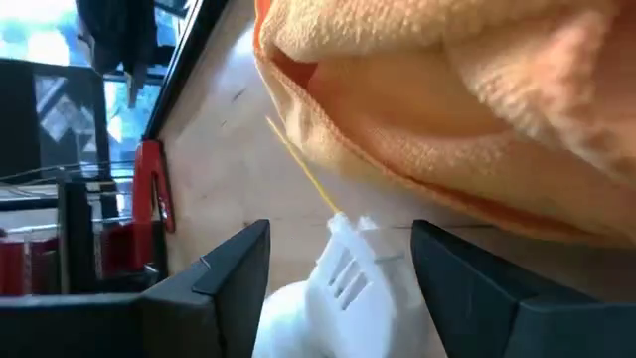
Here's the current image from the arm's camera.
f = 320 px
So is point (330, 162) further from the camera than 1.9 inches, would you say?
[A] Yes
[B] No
A
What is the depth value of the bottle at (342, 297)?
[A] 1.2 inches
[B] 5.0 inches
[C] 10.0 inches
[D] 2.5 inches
B
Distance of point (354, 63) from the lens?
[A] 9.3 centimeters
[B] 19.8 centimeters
A
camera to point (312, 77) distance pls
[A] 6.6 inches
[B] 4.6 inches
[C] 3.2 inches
B
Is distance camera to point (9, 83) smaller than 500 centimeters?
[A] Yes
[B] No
A
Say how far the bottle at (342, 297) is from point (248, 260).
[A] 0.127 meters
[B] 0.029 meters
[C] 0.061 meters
C
